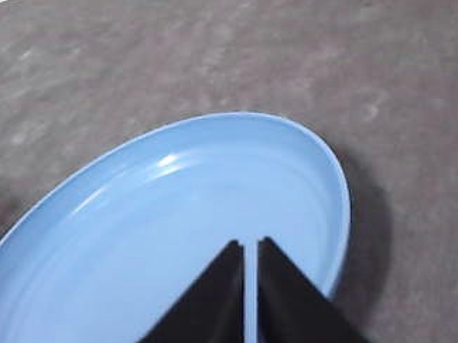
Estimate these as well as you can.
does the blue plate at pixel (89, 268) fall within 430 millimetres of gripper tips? Yes.
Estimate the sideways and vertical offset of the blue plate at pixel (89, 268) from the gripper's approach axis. 82 millimetres to the left and 124 millimetres down.
